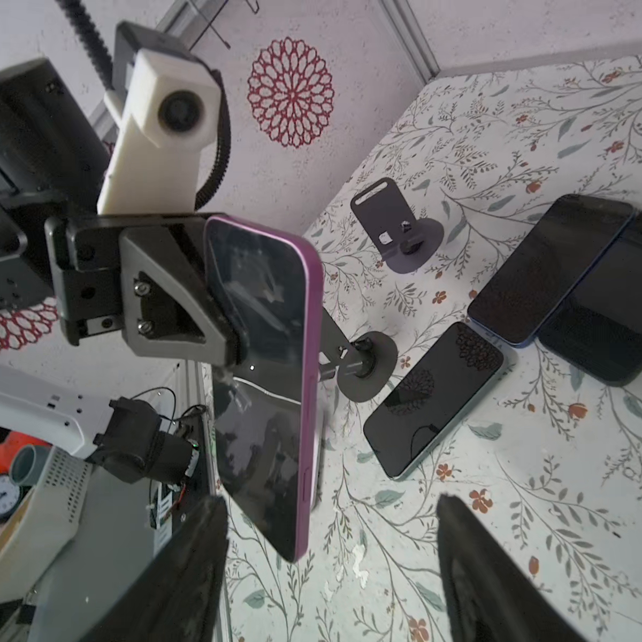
The sideways correction needed to align the end effector with the empty dark phone stand @ column 358, row 361 is 3.2 cm to the right.
Moving straight along its axis, the tool tip reaches the level of the empty dark phone stand @ column 358, row 361 after 25.8 cm.
